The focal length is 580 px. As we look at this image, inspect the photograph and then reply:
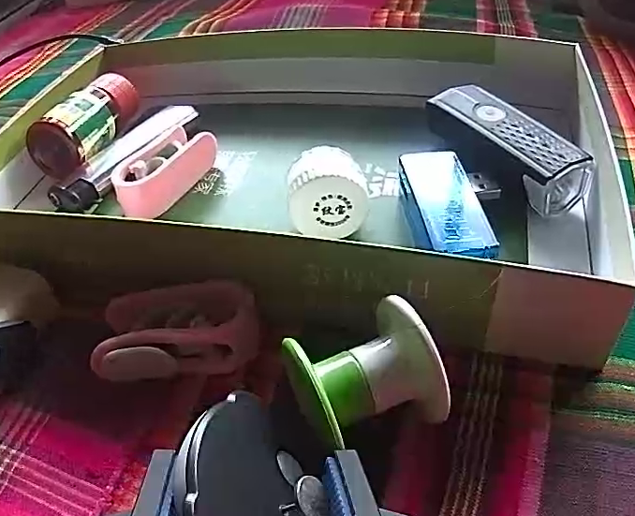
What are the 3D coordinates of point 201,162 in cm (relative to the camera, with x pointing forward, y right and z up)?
(22.9, -4.6, 3.9)

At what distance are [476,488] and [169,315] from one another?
98 millimetres

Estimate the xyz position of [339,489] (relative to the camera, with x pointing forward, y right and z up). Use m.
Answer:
(0.101, 0.005, -0.043)

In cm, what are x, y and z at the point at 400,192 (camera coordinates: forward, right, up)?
(21.4, 3.1, 2.5)

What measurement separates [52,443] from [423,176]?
14.6 cm

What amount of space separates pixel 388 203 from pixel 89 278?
0.357ft

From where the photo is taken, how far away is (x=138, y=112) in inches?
11.35

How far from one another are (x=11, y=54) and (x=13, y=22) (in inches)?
5.97

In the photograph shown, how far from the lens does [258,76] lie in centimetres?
27.7

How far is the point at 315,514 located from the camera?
0.110 metres

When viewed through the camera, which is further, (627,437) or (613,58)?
(613,58)

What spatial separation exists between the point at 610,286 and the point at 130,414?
0.135 metres

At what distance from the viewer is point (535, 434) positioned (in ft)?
0.457

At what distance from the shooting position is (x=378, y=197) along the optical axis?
213mm

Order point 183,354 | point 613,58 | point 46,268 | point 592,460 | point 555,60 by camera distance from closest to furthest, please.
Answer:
point 592,460 < point 183,354 < point 46,268 < point 555,60 < point 613,58

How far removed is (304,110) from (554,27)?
0.670 ft

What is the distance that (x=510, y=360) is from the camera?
157 mm

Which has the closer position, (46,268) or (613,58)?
(46,268)

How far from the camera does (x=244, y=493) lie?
10.1cm

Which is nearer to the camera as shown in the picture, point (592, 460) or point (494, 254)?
point (592, 460)

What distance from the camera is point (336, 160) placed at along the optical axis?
18.7cm

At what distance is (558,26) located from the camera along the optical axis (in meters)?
0.347

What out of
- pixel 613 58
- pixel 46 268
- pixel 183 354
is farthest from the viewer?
pixel 613 58
